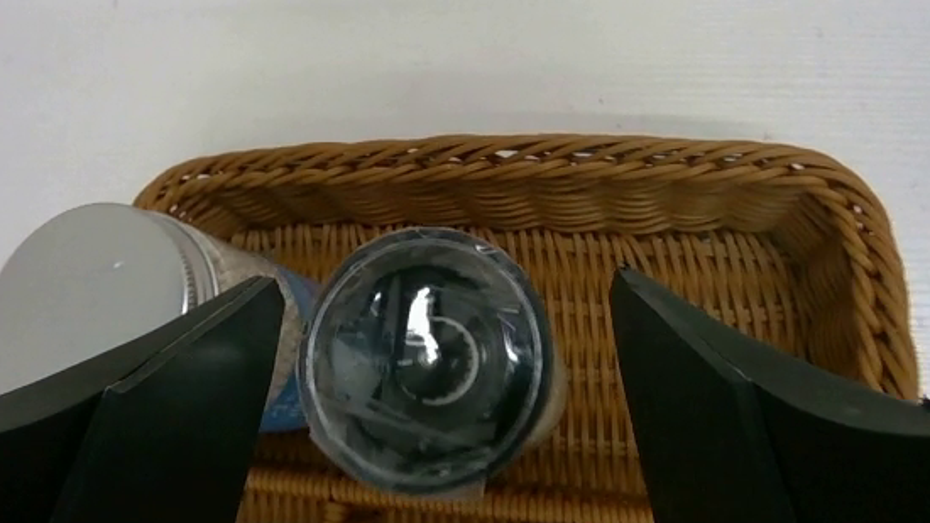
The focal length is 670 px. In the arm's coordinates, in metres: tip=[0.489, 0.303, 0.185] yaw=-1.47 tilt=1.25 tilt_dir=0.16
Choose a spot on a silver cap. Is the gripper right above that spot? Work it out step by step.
Silver cap: pixel (103, 273)
Spot straight below the gripper: (454, 299)
Error right in the picture ≈ -0.083 m
Error up in the picture ≈ 0.006 m
Picture right, in the arm's axes = (cos(yaw), sin(yaw)) = (cos(-1.47), sin(-1.47)) = (0.101, -0.995)
Picture up, in the arm's axes = (-sin(yaw), cos(yaw)) = (0.995, 0.101)
Move = error right × picture right + error up × picture up = -0.083 × (0.101, -0.995) + 0.006 × (0.995, 0.101) = (-0.002, 0.083) m
New position = tip + move = (0.489, 0.303) + (-0.002, 0.083) = (0.487, 0.386) m
Distance to move = √((-0.002)² + 0.083²) = 0.083 m
Lined up (within 0.02 m)? 0.083 ≥ 0.02, so no
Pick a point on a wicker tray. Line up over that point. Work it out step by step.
Wicker tray: pixel (765, 234)
Spot straight below the gripper: (454, 299)
Error right in the picture ≈ 0.101 m
Error up in the picture ≈ 0.047 m
Picture right, in the arm's axes = (cos(yaw), sin(yaw)) = (cos(-1.47), sin(-1.47)) = (0.101, -0.995)
Picture up, in the arm's axes = (-sin(yaw), cos(yaw)) = (0.995, 0.101)
Move = error right × picture right + error up × picture up = 0.101 × (0.101, -0.995) + 0.047 × (0.995, 0.101) = (0.057, -0.096) m
New position = tip + move = (0.489, 0.303) + (0.057, -0.096) = (0.546, 0.207) m
Distance to move = √(0.057² + (-0.096)²) = 0.112 m
Already lined up (within 0.02 m)? 0.112 ≥ 0.02, so no
